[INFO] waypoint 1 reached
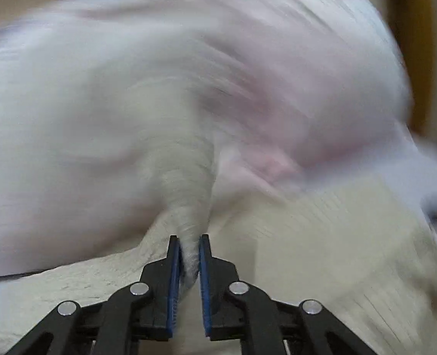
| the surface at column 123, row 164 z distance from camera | 230 mm |
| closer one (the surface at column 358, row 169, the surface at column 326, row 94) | The surface at column 326, row 94 |
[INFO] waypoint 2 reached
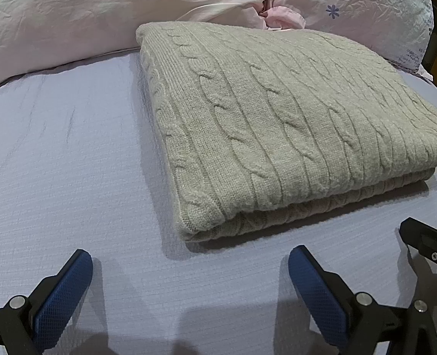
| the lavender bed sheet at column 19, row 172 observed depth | 132 mm |
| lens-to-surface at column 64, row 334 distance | 78 mm |
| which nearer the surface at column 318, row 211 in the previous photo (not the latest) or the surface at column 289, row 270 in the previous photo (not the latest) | The surface at column 289, row 270 in the previous photo (not the latest) |
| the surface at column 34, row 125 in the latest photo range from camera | 162 mm |
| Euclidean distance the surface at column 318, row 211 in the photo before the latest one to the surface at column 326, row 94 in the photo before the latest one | 175 mm |
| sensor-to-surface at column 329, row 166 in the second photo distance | 108 mm |
